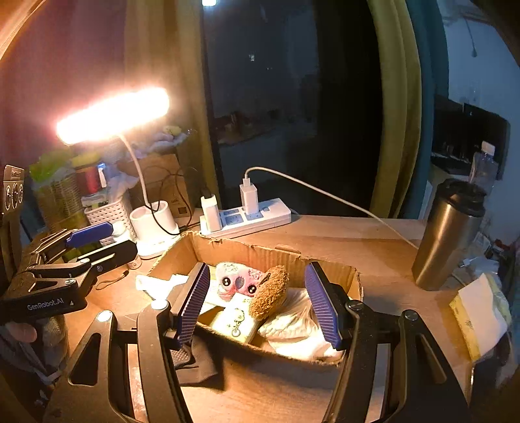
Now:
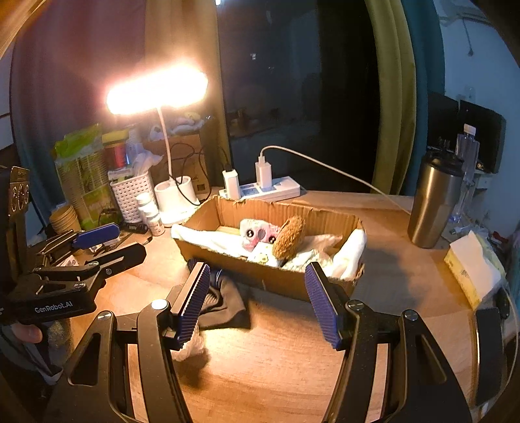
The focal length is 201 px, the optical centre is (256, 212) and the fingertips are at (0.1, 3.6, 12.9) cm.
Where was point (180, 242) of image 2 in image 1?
[147, 293]
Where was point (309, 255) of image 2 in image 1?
[291, 319]
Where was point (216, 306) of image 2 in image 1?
[188, 363]
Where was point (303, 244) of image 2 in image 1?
[286, 301]
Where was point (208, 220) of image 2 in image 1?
[183, 259]
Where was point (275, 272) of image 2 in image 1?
[245, 347]
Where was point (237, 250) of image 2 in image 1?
[212, 298]
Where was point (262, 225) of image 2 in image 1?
[241, 272]
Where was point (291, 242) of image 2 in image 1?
[270, 305]
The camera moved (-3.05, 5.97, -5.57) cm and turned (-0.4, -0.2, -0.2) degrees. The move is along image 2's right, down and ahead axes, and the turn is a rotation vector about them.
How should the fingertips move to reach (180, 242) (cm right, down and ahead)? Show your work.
Match in image 1: (147, 293)
Lens distortion: too large to triangulate
Depth by eye ≈ 27.2 cm
Right of the camera ≈ -11.0 cm
Down from the camera ≈ 4.2 cm
From the fingertips = (right, down, depth) − fingertips = (-11.0, 4.2, 27.2) − (0.1, 3.6, 12.9) = (-11.1, 0.6, 14.3) cm
Between the fingers? no
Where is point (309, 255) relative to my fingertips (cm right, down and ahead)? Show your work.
Match in image 1: (291, 319)
Lens distortion: too large to triangulate
Depth by eye ≈ 24.9 cm
Right of the camera ≈ 6.8 cm
Down from the camera ≈ 5.5 cm
From the fingertips = (right, down, depth) − fingertips = (6.8, 5.5, 24.9) − (0.1, 3.6, 12.9) = (6.7, 1.9, 12.0) cm
Between the fingers? no
